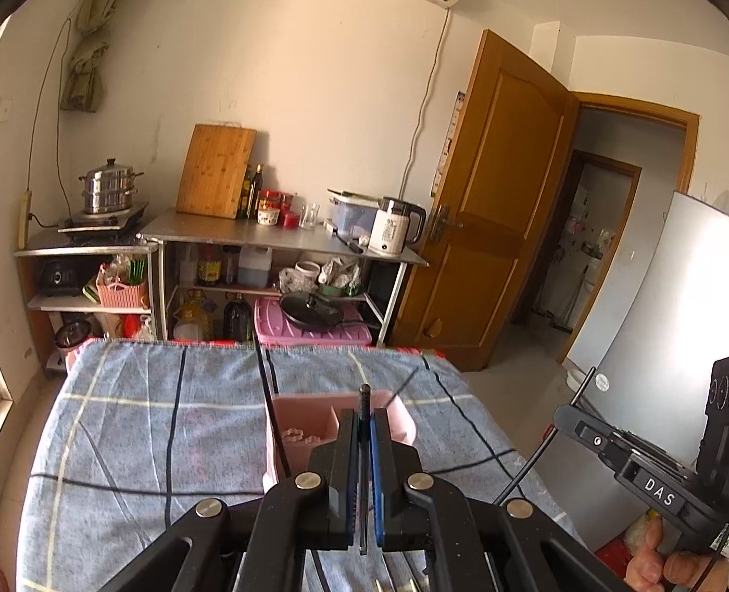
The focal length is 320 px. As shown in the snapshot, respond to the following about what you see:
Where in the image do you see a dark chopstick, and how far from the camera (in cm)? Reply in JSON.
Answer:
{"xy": [275, 428], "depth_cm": 25.9}

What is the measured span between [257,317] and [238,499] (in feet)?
3.813

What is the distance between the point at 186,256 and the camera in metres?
1.323

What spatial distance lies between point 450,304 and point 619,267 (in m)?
1.761

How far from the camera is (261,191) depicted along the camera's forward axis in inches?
56.42

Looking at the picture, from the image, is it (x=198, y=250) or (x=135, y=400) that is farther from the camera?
(x=198, y=250)

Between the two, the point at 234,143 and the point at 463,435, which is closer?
the point at 463,435

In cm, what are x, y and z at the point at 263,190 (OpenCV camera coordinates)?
(-48.8, -52.5, 146.1)

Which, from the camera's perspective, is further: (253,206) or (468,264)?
(468,264)

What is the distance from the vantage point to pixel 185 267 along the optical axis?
134.2 cm

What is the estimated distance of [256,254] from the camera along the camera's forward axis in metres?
1.461

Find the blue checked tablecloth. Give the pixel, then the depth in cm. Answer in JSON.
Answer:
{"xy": [135, 439], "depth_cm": 31.7}

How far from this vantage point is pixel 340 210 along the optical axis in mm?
1452

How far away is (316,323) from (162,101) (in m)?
1.340

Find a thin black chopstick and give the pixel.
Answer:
(541,450)

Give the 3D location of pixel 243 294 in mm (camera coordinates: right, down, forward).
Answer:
(-619, -15, 1562)

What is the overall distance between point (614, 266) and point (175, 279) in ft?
10.257

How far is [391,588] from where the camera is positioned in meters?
0.236

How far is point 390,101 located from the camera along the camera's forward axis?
145.5 cm

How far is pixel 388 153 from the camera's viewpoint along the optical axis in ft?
5.202
